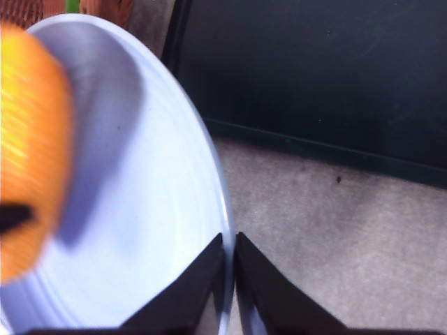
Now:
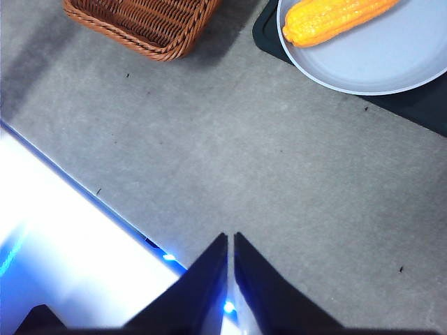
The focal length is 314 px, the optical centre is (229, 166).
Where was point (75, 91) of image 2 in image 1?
hidden
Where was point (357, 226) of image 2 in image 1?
out of view
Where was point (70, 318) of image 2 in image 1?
out of view
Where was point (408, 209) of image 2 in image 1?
out of view
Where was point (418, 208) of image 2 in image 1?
out of view
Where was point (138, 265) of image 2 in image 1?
out of view
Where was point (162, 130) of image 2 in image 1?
hidden
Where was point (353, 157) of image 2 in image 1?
[341, 270]
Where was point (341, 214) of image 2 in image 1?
out of view
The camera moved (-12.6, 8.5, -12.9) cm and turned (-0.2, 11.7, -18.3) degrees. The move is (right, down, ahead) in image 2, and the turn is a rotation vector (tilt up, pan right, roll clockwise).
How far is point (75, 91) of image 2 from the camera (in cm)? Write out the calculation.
In image 1: hidden, so can't triangulate
Estimated depth ≈ 44.6 cm
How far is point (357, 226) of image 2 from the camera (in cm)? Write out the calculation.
In image 1: out of view, so can't triangulate
Estimated depth ≈ 31.8 cm
